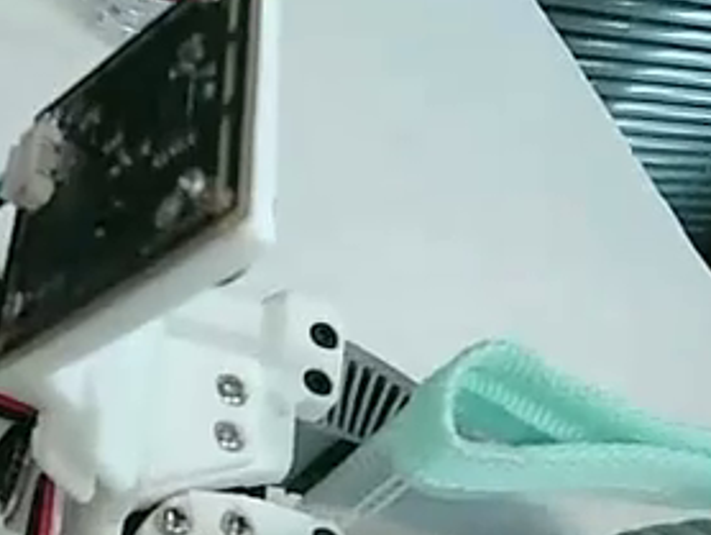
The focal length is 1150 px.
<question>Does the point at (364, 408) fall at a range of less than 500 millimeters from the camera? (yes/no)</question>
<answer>yes</answer>
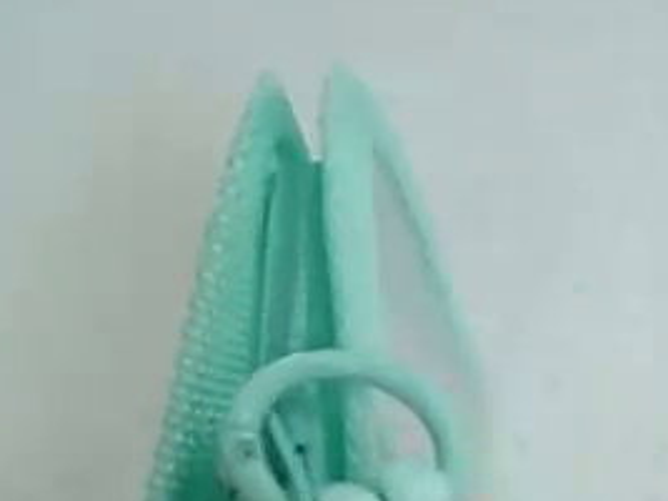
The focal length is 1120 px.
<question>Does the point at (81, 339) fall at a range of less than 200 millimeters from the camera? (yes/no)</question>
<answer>no</answer>
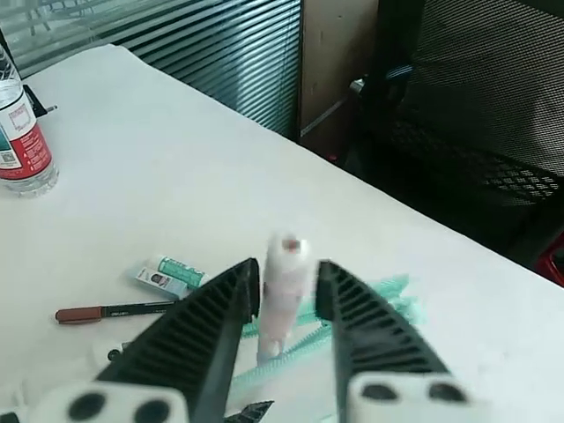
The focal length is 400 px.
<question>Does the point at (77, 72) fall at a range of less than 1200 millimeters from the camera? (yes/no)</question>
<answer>yes</answer>
